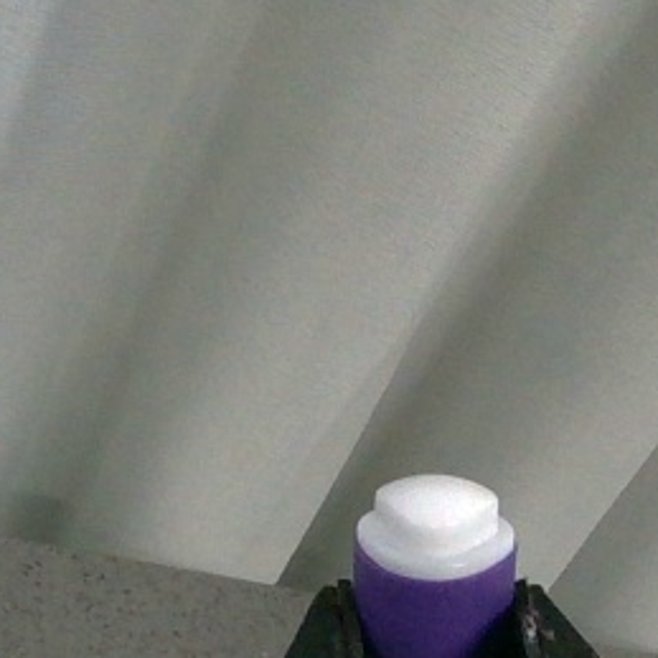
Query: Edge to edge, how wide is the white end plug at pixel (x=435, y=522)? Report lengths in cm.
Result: Looks like 1.4 centimetres.
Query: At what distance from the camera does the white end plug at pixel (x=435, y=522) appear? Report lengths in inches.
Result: The white end plug at pixel (x=435, y=522) sits about 3.5 inches away.
